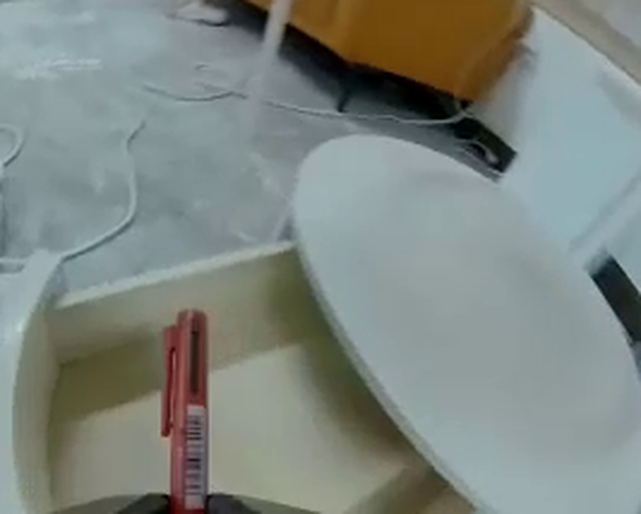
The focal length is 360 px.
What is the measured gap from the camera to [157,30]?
113.7 centimetres

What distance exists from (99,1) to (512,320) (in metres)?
1.92

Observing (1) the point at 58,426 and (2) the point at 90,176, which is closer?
(1) the point at 58,426

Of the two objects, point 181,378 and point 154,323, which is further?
point 154,323

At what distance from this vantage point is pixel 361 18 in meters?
0.92

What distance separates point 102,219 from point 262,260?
305 millimetres

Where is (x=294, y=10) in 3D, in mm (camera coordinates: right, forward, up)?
(-36, 1069, 758)

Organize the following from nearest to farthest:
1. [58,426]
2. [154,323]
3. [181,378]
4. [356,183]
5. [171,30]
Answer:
[181,378] < [58,426] < [154,323] < [356,183] < [171,30]

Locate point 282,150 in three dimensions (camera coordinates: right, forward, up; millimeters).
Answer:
(-74, 775, 225)

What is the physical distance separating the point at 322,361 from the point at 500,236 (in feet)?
0.77

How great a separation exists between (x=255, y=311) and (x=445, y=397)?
167 millimetres

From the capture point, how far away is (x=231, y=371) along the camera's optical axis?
0.894 ft

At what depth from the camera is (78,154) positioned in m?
0.52

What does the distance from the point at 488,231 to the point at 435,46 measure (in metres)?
0.92

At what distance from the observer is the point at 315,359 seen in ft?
1.03

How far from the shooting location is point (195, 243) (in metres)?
0.49

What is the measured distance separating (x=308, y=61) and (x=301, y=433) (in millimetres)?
1389

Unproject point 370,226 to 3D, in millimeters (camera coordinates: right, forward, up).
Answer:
(40, 304, 24)

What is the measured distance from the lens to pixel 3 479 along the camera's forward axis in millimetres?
88

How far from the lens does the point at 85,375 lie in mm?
211

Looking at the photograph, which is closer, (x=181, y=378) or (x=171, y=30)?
(x=181, y=378)

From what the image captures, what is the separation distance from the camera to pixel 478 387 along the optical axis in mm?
235

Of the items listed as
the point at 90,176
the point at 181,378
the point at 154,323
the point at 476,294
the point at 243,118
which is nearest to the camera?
the point at 181,378
